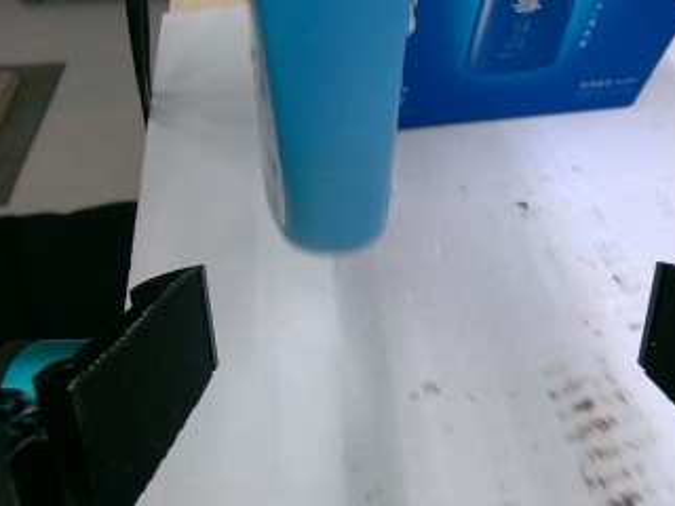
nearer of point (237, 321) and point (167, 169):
Point (237, 321).
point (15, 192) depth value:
123.4 centimeters.
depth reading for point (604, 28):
29.3 centimeters.
